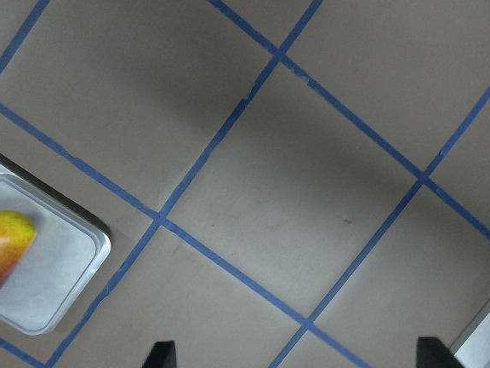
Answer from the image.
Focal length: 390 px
Measured left/right from the fingertips, the mango sits 264 millimeters to the left.
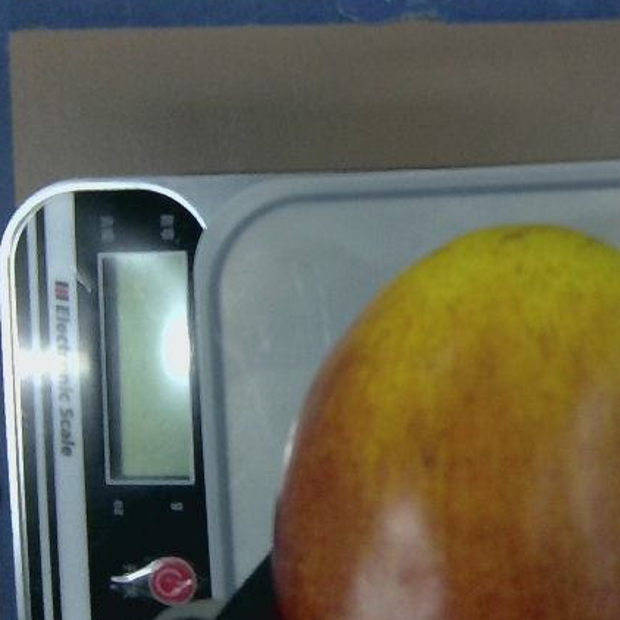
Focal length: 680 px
Measured left/right from the fingertips, the scale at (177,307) sits 67 millimeters to the left.
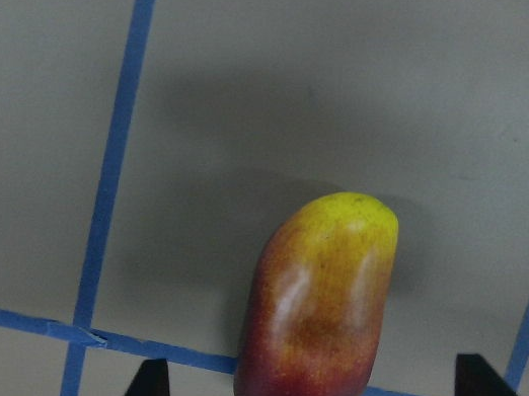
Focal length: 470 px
Measured left/right from the fingertips, the mango sits 7 millimeters to the right.
